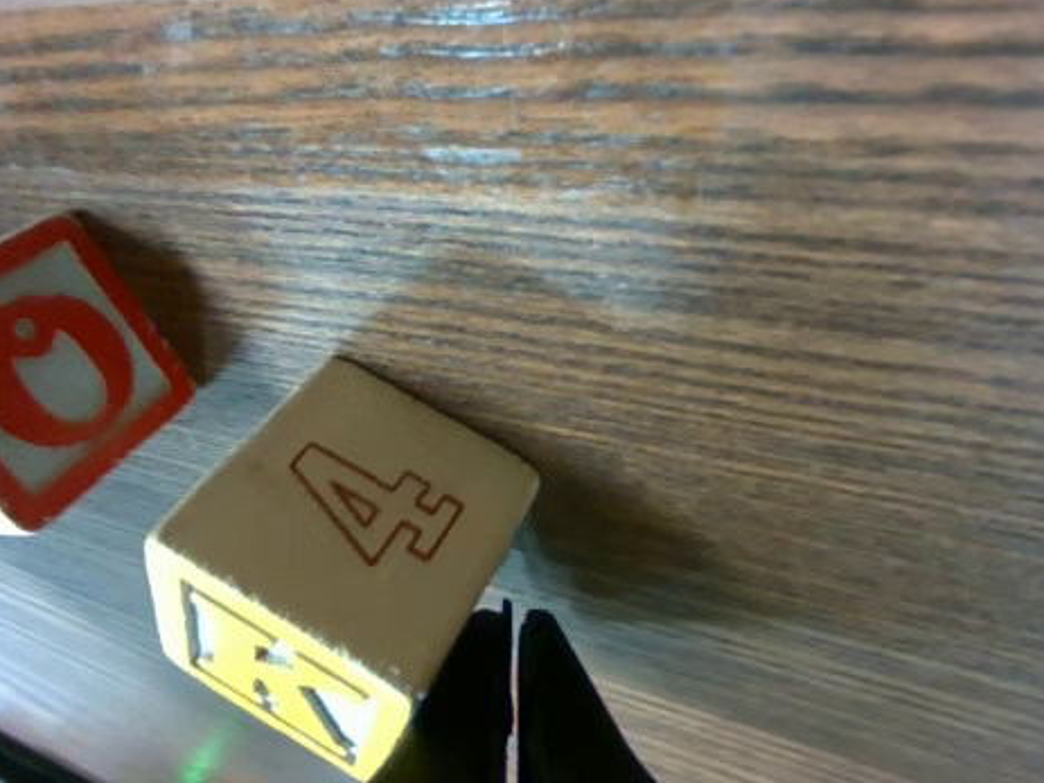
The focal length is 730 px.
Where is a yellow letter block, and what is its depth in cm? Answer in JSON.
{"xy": [323, 558], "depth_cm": 7.2}
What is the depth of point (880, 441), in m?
0.064
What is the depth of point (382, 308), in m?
0.080
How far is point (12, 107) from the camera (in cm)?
8.7
